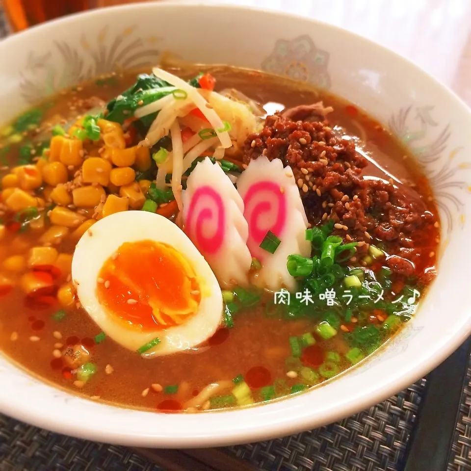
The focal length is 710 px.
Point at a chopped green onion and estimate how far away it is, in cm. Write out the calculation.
Pixel: (329, 249)
Edges: (325, 265), (335, 235)
Apparent span = √((335 − 325)² + (265 − 235)²) = 32 px
Physical span ≈ 1.0 cm
Distance from the camera = focal length × physical span ÷ apparent span = 710 × 1.0 ÷ 32 = 22.2 cm
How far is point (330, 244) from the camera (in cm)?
23.3
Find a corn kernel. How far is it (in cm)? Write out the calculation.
Pixel: (65, 217)
Edges: (49, 214), (83, 221)
Apparent span = √((83 − 49)² + (221 − 214)²) = 35 px
Physical span ≈ 1.2 cm
Distance from the camera = focal length × physical span ÷ apparent span = 710 × 1.2 ÷ 35 = 24.3 cm
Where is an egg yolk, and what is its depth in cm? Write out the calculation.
Pixel: (148, 285)
Edges: (99, 272), (199, 300)
Apparent span = √((199 − 99)² + (300 − 272)²) = 104 px
Physical span ≈ 3.3 cm
Distance from the camera = focal length × physical span ÷ apparent span = 710 × 3.3 ÷ 104 = 22.5 cm
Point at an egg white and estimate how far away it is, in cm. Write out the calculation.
Pixel: (135, 233)
Edges: (88, 230), (205, 339)
Apparent span = √((205 − 88)² + (339 − 230)²) = 160 px
Physical span ≈ 5.2 cm
Distance from the camera = focal length × physical span ÷ apparent span = 710 × 5.2 ÷ 160 = 23.1 cm
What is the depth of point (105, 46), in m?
0.315
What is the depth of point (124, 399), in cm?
21.0
